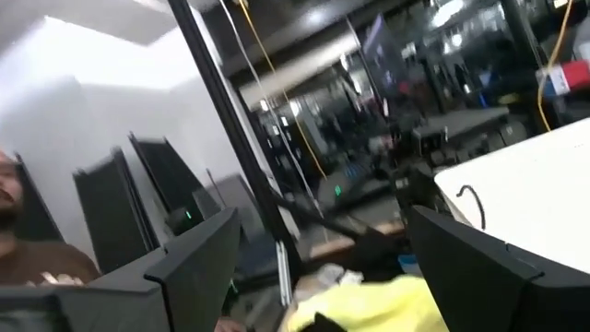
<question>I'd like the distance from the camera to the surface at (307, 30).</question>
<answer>around 346 cm</answer>
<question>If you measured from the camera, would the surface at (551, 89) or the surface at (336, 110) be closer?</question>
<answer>the surface at (551, 89)</answer>
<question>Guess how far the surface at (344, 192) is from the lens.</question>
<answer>around 116 cm</answer>
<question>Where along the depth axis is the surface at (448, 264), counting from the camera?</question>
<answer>around 8 cm</answer>
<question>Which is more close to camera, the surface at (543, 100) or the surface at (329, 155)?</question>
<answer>the surface at (543, 100)</answer>
